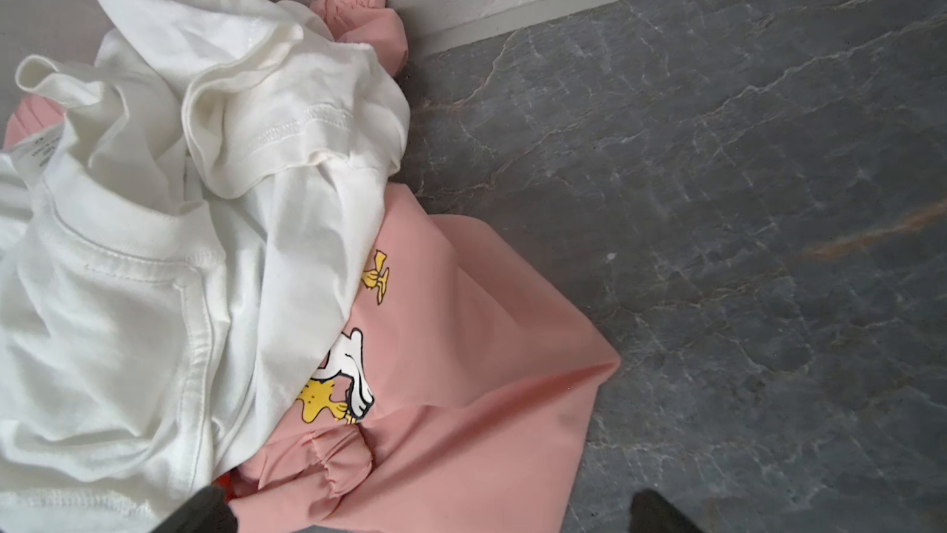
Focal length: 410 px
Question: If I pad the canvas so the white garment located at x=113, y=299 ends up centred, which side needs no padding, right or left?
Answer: Right

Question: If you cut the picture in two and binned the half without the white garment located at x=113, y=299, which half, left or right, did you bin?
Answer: Right

